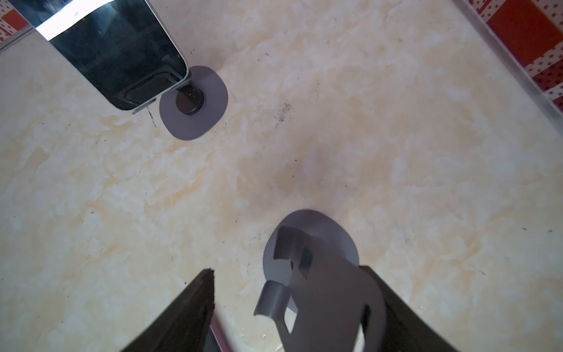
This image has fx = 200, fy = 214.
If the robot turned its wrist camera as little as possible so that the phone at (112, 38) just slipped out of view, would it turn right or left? right
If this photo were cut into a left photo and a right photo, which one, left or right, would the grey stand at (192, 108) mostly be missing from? right
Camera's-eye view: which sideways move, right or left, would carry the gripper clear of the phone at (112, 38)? right
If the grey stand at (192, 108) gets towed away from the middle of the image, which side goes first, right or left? left
